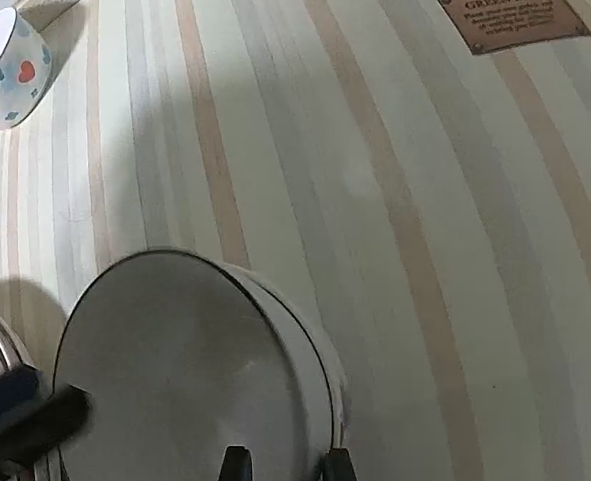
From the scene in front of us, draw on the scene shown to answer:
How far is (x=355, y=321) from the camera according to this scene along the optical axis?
0.653ft

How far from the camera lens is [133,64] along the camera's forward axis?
30.0 centimetres

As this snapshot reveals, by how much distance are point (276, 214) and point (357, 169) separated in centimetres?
4.6

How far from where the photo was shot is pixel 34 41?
0.30 metres

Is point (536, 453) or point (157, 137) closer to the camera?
point (536, 453)

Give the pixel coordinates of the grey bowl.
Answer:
(186,398)

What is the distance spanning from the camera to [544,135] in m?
0.19

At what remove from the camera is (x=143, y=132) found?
27.6 cm

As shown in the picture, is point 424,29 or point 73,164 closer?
point 424,29

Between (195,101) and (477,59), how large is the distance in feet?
0.54

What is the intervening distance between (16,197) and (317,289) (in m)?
0.27

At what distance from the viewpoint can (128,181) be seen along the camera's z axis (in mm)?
270

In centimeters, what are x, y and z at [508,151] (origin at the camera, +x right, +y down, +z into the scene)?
(9.9, -4.7, 19.4)

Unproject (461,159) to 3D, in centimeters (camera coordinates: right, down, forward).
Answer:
(7.7, -4.1, 20.1)

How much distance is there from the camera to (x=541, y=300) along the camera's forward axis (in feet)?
0.57

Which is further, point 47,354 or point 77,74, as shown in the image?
point 77,74

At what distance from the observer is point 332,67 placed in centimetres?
23.8

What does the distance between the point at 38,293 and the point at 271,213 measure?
0.18m

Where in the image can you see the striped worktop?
[430, 218]
